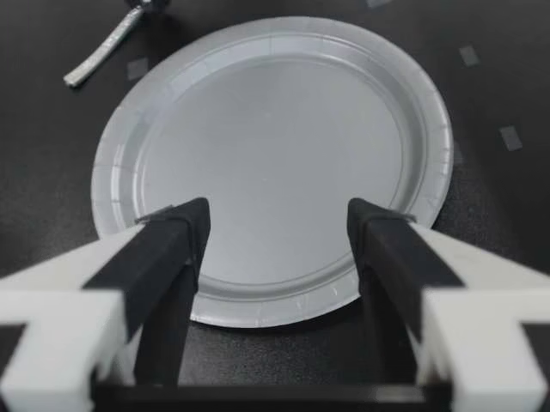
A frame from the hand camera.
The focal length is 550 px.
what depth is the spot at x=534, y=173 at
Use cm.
34.5
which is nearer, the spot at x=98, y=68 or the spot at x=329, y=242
spot at x=329, y=242
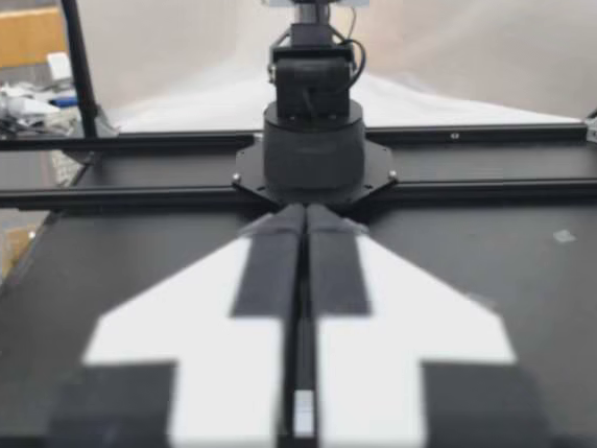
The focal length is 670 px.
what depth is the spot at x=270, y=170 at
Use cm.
79.5
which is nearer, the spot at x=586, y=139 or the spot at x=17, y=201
spot at x=17, y=201
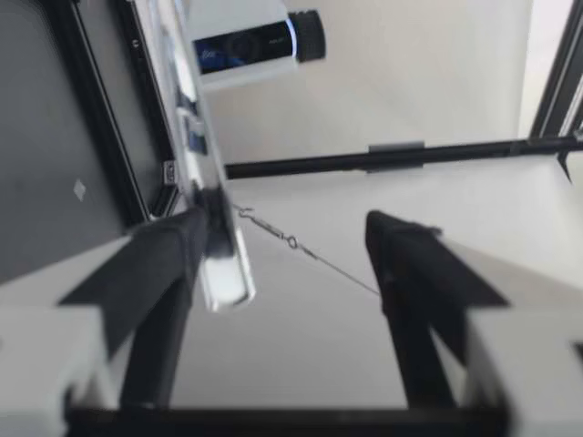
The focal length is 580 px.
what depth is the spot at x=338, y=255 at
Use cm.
94.2
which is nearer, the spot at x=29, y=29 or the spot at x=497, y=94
spot at x=29, y=29
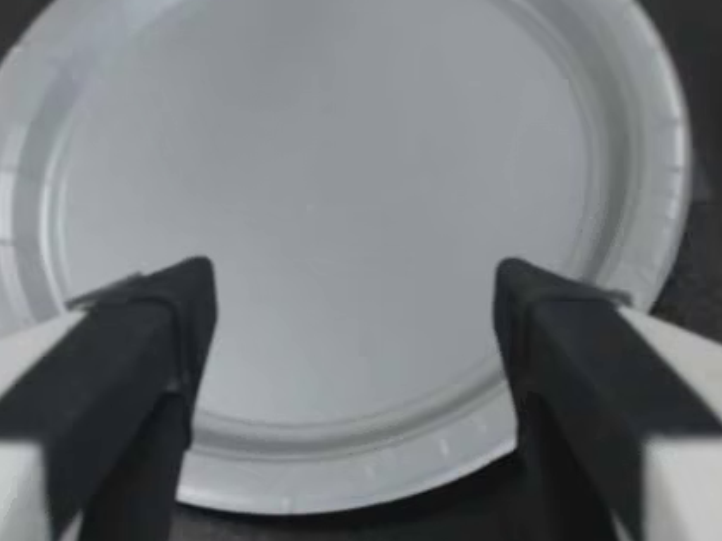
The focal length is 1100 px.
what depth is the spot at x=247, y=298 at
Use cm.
36.8
